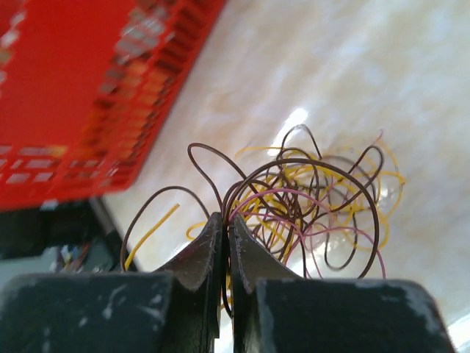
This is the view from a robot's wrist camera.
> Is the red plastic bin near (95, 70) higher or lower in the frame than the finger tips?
higher
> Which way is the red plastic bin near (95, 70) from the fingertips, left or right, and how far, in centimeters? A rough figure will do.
left 13 cm
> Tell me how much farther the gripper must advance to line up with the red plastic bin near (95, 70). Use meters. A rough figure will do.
approx. 0.18 m
